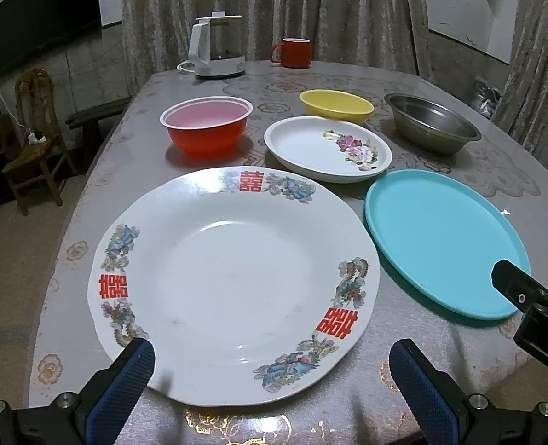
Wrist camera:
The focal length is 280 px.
Question: Which one's nearer, the spot at column 181, row 59 or the spot at column 213, row 164?
(A) the spot at column 213, row 164 (B) the spot at column 181, row 59
Answer: A

Question: From this vantage point, how far off is the spot at column 452, row 314?
(A) 9.8 centimeters (B) 18.2 centimeters
Answer: B

Question: Need depth of the spot at column 209, row 82 from the camera.
(A) 29.6 centimeters (B) 270.6 centimeters (C) 61.9 centimeters (D) 129.4 centimeters
Answer: C

Question: At what distance from the camera does the spot at column 297, row 341 appear?
(A) 7.8 centimeters (B) 14.6 centimeters
Answer: B

Question: distance camera the spot at column 245, row 245
(A) 22.4 centimeters (B) 15.0 centimeters
Answer: A

